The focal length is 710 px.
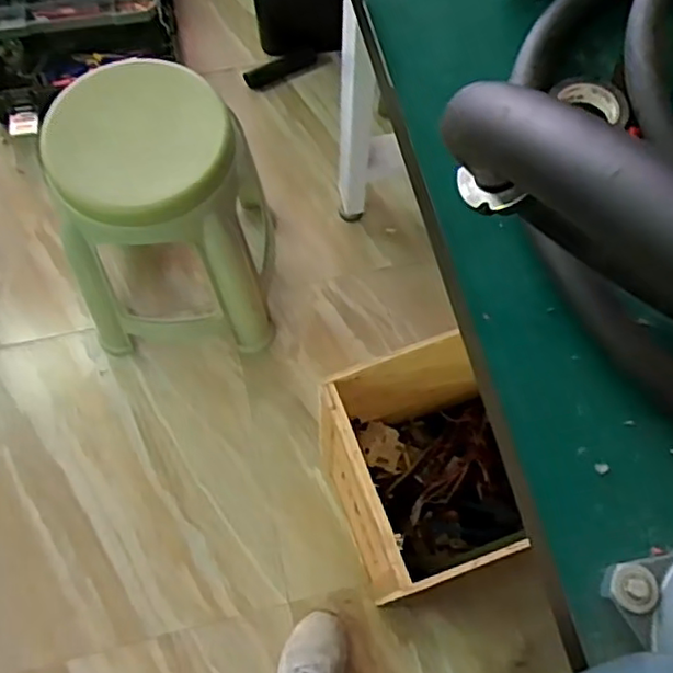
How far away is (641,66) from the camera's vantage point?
58.3cm

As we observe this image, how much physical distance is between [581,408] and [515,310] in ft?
0.289

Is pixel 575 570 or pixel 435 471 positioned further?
pixel 435 471

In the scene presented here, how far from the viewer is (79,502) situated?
4.258 feet

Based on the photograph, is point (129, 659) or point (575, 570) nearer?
point (575, 570)

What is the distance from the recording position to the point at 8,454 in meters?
1.348

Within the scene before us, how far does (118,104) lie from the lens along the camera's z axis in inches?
41.24

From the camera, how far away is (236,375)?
1.384 metres

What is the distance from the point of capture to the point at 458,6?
26.71 inches

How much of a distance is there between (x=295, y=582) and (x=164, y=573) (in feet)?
0.769

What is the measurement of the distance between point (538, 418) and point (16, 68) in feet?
5.139

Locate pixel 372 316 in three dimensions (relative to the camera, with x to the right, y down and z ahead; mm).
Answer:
(73, -42, 1454)

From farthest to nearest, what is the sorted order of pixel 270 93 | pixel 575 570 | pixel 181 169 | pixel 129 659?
pixel 270 93
pixel 129 659
pixel 181 169
pixel 575 570

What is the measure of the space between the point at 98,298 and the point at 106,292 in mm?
50

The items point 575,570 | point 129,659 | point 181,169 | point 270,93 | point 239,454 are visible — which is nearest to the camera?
point 575,570

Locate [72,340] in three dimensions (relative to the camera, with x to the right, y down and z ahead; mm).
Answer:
(-532, 8, 1425)

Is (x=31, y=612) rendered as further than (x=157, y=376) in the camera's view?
No

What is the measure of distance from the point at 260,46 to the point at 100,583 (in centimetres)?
123.7

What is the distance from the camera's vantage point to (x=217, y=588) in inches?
49.40

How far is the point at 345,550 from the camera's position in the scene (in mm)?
1328

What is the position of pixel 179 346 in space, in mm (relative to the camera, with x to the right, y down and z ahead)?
(-310, 21, 1391)

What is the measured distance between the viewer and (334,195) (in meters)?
1.571

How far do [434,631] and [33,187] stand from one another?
1230 millimetres
